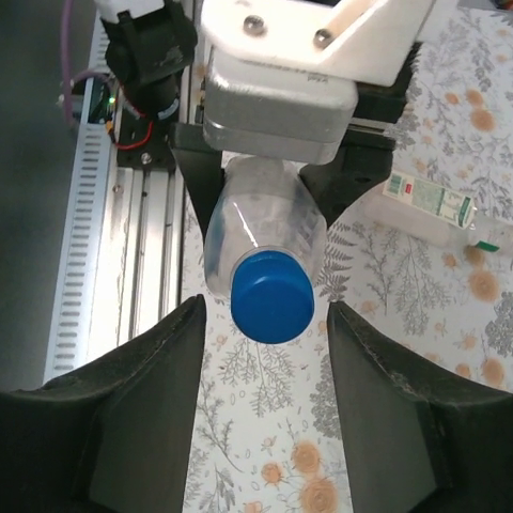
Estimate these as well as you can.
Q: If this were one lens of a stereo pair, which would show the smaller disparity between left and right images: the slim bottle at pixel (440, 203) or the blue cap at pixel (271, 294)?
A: the slim bottle
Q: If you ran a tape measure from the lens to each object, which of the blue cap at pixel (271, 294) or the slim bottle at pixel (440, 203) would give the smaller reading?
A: the blue cap
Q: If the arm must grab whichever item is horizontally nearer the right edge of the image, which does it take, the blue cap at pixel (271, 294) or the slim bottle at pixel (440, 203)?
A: the slim bottle
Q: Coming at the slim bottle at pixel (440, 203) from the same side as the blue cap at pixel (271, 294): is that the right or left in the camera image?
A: left
